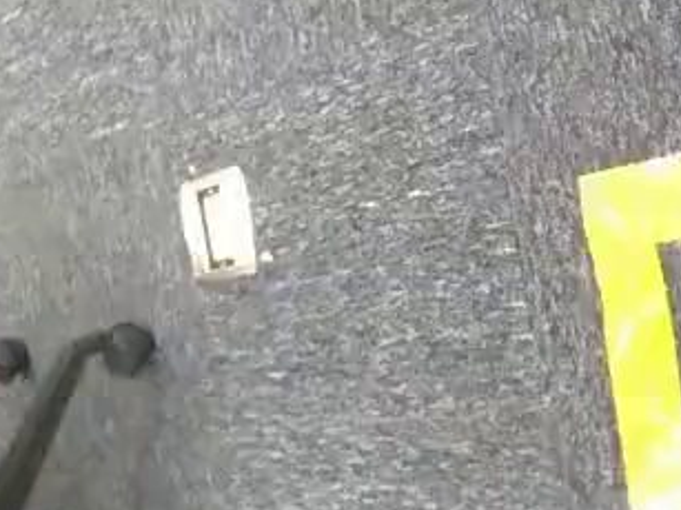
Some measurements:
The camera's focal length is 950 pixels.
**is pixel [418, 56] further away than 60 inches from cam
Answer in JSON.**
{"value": false}

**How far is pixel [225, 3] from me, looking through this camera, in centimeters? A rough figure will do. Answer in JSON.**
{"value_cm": 94}

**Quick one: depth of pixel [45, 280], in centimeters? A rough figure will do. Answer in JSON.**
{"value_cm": 127}

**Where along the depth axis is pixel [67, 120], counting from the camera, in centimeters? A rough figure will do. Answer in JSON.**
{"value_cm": 119}

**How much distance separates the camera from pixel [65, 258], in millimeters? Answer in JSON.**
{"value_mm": 1236}

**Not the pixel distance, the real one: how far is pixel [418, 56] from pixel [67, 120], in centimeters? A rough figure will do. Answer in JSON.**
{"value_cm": 58}

